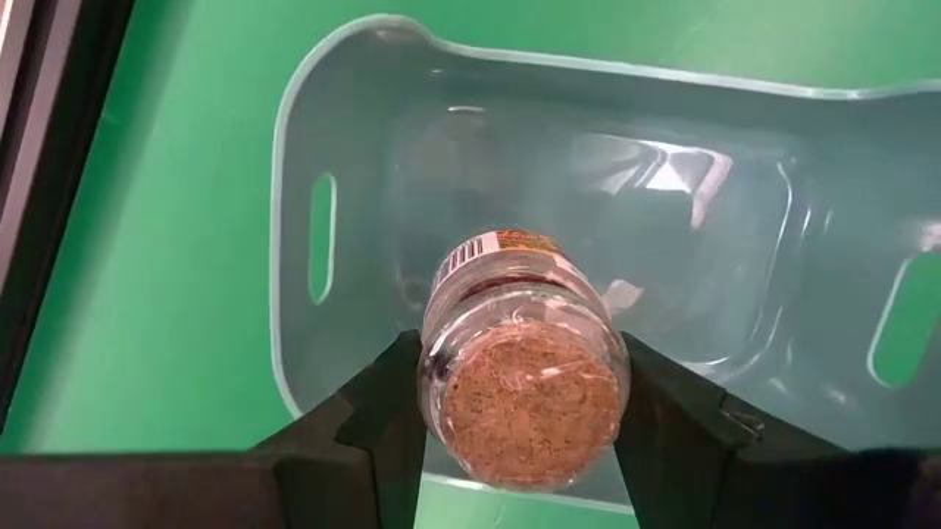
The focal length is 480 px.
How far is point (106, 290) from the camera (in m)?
0.185
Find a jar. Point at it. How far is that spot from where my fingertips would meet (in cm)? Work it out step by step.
Where the fingertips would meet: pixel (519, 352), depth ~ 11.0 cm
Jar: pixel (524, 372), depth ~ 8.0 cm
Forward = object depth - fingertip depth = 8.0 - 11.0 = -3.0 cm
Right of the fingertips ~ -0.2 cm
Down from the fingertips ~ -0.2 cm
Distance = sqrt(forward**2 + right**2 + down**2) = sqrt((-3.0)**2 + (-0.2)**2 + (-0.2)**2) = 3.0 cm
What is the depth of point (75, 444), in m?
0.206
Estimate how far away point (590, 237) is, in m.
0.159
